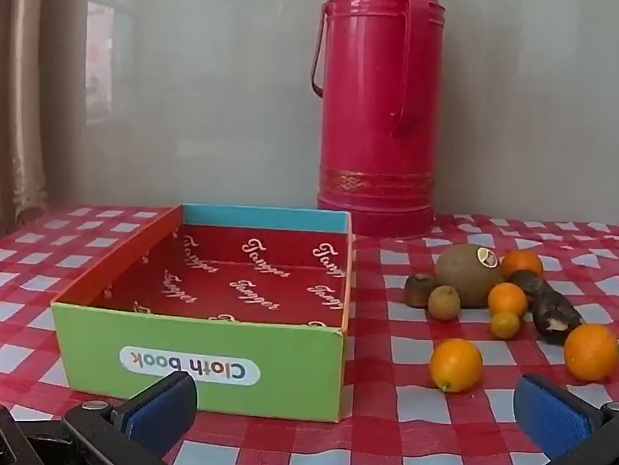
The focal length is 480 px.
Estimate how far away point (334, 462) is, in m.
0.22
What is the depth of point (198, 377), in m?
0.24
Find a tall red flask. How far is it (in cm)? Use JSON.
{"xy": [380, 91], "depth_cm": 51.1}
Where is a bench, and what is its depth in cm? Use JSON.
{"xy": [2, 266], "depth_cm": 41.1}
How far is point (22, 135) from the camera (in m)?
0.59
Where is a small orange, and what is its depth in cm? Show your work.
Position in the image: (456, 363)
Endpoints: (456, 338), (456, 393)
Size in the image = 393 − 338 = 55 px
True size ≈ 3.3 cm
Depth = focal length × true size / size in the image = 480 × 3.3 / 55 = 28.8 cm
